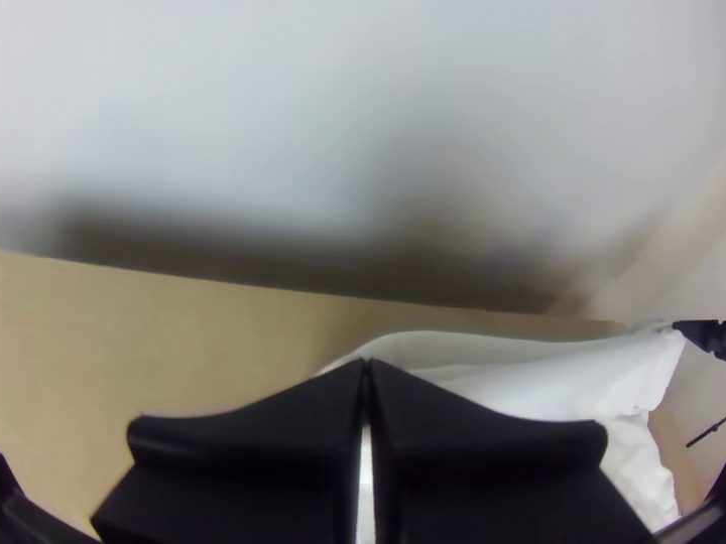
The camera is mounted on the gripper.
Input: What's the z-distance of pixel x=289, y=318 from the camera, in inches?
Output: 10.7 in
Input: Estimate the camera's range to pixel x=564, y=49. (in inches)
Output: 13.6 in
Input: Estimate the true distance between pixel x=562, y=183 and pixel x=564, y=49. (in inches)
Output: 10.5 in
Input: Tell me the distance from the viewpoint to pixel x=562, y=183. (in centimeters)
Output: 55.1 cm
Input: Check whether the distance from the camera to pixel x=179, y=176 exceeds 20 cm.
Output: yes
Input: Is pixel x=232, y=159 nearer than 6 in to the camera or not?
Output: no
